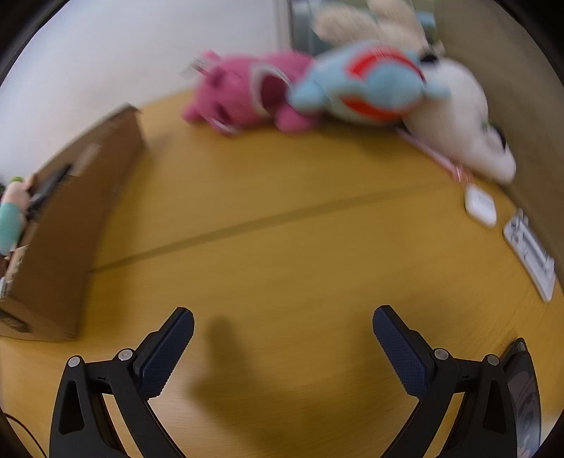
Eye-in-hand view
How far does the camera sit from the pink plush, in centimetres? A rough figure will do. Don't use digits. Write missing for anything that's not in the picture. Twenty centimetres.
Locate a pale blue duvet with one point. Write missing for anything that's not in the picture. missing
